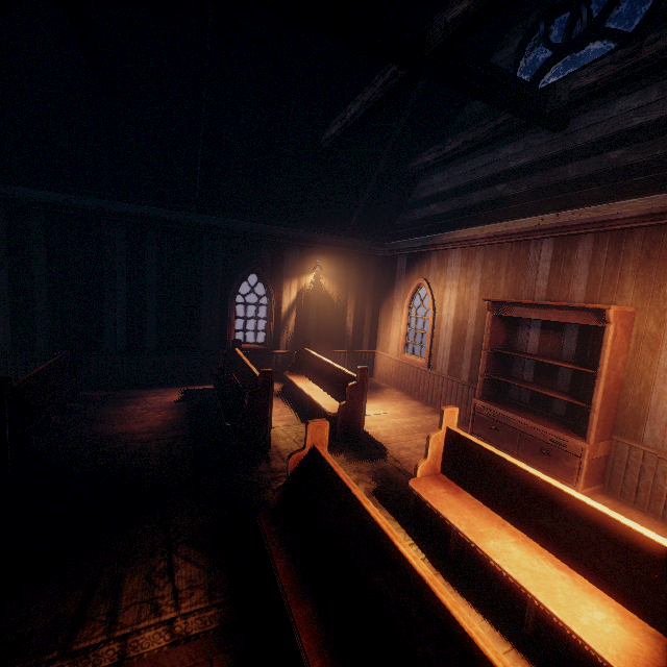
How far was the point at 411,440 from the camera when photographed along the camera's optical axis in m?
6.10

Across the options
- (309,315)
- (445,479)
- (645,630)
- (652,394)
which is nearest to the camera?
(645,630)

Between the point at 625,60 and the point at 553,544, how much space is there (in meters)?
5.77

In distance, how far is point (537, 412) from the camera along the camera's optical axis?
5715 millimetres

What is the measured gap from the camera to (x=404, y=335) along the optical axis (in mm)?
9078

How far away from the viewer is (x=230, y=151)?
706 centimetres

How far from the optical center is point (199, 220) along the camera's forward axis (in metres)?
7.81

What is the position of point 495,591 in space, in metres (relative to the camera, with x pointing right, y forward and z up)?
(1.47, 3.03, -2.34)

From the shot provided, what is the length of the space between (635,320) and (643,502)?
7.95 ft

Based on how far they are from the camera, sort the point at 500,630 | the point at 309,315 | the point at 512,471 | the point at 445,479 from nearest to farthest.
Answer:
the point at 500,630, the point at 512,471, the point at 445,479, the point at 309,315

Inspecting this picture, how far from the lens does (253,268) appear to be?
849 cm

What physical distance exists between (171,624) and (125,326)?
260 inches

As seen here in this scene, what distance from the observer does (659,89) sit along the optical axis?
4.40 m

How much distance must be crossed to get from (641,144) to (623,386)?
131 inches

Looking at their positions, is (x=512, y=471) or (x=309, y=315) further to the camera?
(x=309, y=315)

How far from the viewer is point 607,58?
4.45 meters

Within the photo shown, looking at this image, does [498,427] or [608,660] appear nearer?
[608,660]

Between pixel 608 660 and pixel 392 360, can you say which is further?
pixel 392 360

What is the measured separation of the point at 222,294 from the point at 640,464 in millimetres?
8362

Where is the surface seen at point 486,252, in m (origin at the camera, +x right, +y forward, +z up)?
(3.11, 6.79, 1.64)

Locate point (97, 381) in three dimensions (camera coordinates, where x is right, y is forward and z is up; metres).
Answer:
(-5.29, 7.47, -1.09)

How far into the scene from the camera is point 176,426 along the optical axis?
592 centimetres

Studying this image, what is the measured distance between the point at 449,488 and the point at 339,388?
317cm
